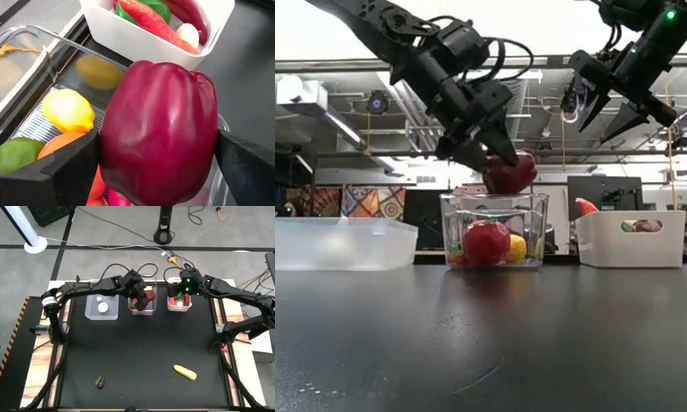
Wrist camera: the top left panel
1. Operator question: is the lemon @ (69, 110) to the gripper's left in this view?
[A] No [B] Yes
[B] Yes
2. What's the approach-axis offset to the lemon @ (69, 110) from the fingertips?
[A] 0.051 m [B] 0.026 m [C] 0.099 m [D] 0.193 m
[C] 0.099 m
